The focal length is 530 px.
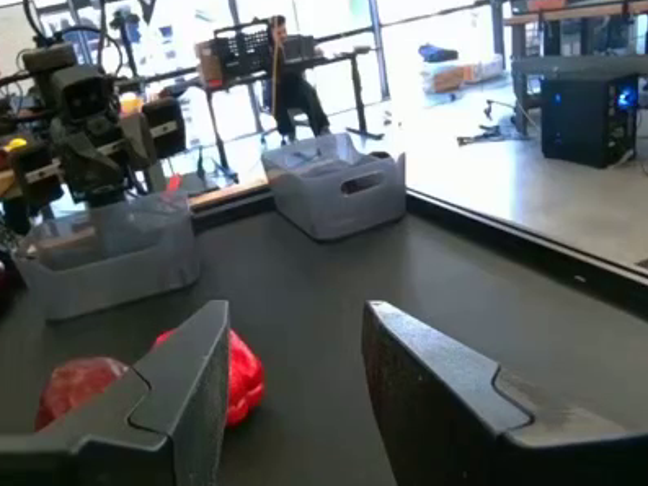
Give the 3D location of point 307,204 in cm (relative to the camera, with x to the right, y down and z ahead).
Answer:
(-2.0, -4.3, 59.4)

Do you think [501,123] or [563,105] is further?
[501,123]

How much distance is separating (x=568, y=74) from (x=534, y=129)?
0.596 metres

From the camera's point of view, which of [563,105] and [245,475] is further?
[563,105]

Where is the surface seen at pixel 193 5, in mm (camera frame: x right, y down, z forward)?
(-871, -1581, 3451)

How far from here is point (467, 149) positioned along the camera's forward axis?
3560mm

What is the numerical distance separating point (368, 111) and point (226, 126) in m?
1.132

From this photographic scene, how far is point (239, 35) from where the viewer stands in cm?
314.1

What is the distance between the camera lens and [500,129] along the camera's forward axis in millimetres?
3633

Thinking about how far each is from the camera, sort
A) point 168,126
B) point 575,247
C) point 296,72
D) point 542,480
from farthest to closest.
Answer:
1. point 296,72
2. point 168,126
3. point 575,247
4. point 542,480

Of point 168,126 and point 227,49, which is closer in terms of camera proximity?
point 168,126

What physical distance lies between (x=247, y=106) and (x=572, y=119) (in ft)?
6.193

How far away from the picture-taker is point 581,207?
2451 mm

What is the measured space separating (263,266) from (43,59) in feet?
1.024

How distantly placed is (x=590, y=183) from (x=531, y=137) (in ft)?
3.007

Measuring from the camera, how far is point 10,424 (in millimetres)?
372

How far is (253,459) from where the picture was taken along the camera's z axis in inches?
12.41

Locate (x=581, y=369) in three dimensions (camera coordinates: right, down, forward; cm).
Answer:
(16.1, 8.0, 35.4)

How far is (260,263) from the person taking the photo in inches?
22.83

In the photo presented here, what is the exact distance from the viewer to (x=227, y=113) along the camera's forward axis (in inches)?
135.21

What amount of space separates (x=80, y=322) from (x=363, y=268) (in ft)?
0.948

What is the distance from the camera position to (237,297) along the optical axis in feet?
1.682

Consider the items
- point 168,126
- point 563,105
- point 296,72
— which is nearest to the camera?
point 168,126
